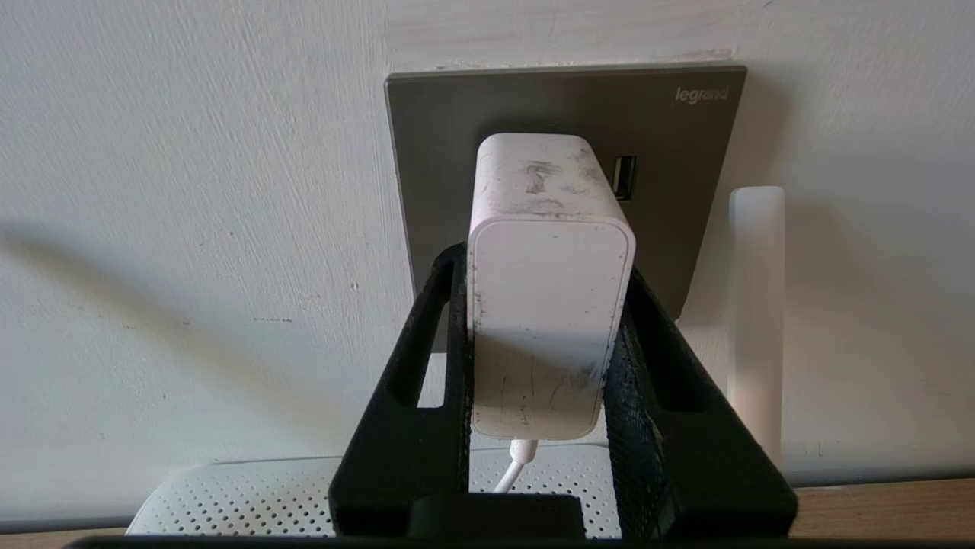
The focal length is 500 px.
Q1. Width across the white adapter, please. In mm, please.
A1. About 30 millimeters, judging by the image.

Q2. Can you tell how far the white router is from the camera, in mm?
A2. Roughly 208 millimeters from the viewpoint.

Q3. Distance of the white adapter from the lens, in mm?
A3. Depth: 95 millimeters.

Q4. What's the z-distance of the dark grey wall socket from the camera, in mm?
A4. The camera is 128 millimeters from the dark grey wall socket.

